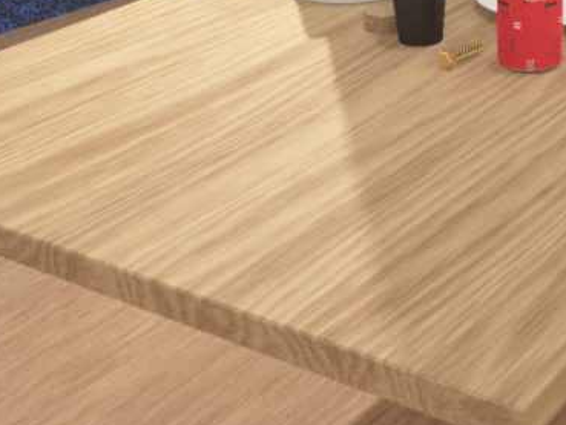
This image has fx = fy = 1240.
(1) Need to know if point 160,178 is further from the camera than point 477,42. Return a boolean.
Solution: False
(2) What is the Euclidean distance between point 22,421 and the bolt seen at 457,54? In m, please. Just the number.
Solution: 1.04
(3) Camera distance of the bolt seen at 457,54? In m, please. Just the number.
Solution: 1.24
(4) What's the distance from my viewpoint to point 293,72? In m, please. Just the number.
Solution: 1.27
(5) What's the distance to point 180,80 from the camera position? In m, please. Just the number.
Solution: 1.27
(6) So how far away from us is point 292,280 in this picture? In m, please. Just the number.
Solution: 0.88
(7) Where along the depth axis is point 378,200, counting from the camera? In m, please. Just the number.
Solution: 0.99
